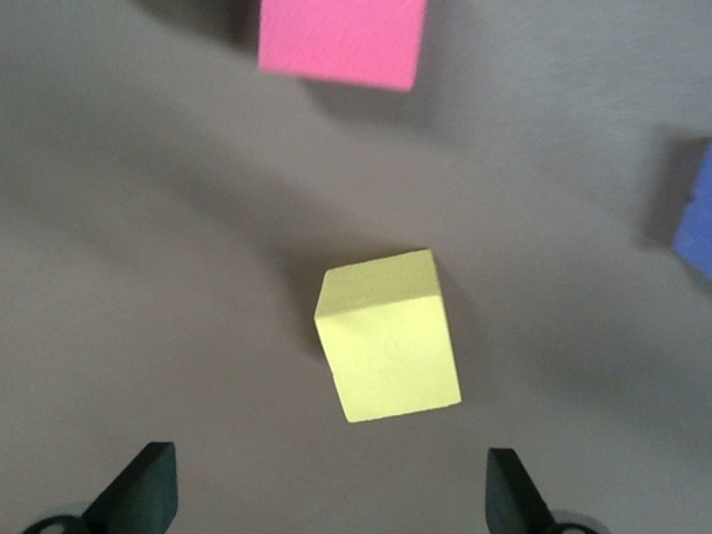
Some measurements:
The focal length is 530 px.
1. How far does the spot at pixel (663, 47) lie from the point of view of this shot? Tell me briefly.
Depth: 24.7 cm.
2. the depth at the spot at pixel (458, 165)? Tell me briefly.
It's about 27.3 cm away.
3. Determine the additional camera distance of the spot at pixel (525, 238) over the spot at pixel (382, 79). Tell me briefly.
8.4 cm behind.
